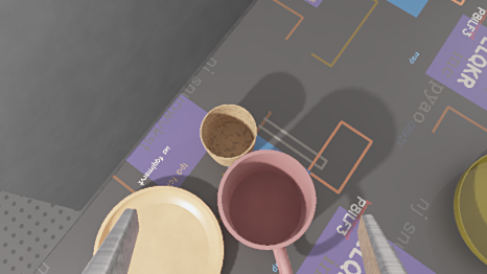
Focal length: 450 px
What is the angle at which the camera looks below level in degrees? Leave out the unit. 75
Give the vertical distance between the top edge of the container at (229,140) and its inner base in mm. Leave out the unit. 57
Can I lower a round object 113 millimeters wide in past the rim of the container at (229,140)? no
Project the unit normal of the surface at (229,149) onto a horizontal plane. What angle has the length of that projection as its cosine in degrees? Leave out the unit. 90
